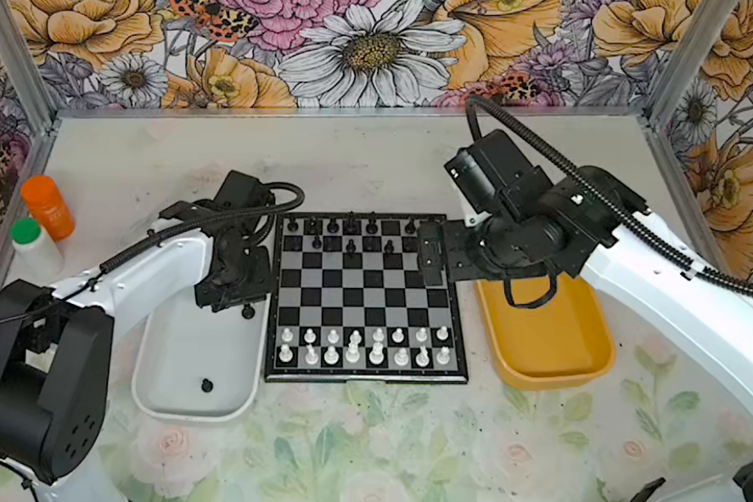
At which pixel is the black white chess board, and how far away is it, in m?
(351, 296), 0.972 m
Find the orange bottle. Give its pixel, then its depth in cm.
(46, 201), 100.2 cm
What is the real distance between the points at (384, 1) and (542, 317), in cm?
56.9
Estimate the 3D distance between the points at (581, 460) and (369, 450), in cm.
27.5
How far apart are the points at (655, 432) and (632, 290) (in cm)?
48.7
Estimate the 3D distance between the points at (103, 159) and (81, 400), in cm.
76.3
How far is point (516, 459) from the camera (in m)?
0.83
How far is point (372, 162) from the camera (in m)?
1.17
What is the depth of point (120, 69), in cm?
121.2
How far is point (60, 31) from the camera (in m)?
1.15
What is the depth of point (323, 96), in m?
1.27
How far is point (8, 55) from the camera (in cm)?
114.2
